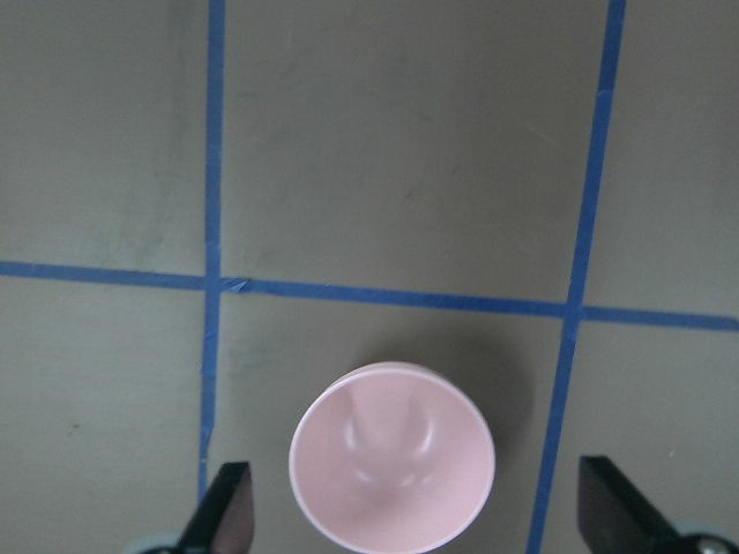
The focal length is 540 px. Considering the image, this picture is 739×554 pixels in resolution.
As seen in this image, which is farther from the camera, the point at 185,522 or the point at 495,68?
the point at 185,522

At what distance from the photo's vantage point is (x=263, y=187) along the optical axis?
33.7cm

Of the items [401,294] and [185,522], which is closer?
[401,294]

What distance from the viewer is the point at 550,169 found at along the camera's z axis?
331 mm

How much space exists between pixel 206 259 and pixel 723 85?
0.335 m

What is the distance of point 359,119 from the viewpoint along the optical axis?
1.076ft

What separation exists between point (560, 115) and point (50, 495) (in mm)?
431

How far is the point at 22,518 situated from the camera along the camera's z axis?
0.384 m

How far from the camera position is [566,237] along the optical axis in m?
0.339

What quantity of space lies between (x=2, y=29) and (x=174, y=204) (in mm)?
145

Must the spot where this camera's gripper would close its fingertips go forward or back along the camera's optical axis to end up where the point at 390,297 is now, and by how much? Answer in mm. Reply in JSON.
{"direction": "forward", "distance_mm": 189}

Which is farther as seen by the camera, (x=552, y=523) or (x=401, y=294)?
(x=552, y=523)

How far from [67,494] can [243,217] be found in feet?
0.782

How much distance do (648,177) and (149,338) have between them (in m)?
0.336

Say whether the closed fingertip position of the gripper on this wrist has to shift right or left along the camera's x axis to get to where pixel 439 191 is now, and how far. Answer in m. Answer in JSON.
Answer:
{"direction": "right", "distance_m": 0.030}

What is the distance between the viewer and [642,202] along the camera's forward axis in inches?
13.14

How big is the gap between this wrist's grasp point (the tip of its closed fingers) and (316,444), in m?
0.190

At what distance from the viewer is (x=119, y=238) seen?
345 mm

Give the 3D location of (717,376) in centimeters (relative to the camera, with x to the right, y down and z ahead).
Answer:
(23.0, 6.5, 35.4)

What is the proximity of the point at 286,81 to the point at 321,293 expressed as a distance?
0.133 m

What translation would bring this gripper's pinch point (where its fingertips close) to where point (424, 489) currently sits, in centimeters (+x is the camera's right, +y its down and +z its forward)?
(2.3, 8.1, 19.3)

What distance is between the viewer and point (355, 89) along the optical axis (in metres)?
0.325

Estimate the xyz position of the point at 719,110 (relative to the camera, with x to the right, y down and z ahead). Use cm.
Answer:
(21.1, -10.2, 32.2)

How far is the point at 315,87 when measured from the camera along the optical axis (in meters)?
0.325

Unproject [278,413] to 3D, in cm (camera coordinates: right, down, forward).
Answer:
(-6.3, 9.2, 36.7)
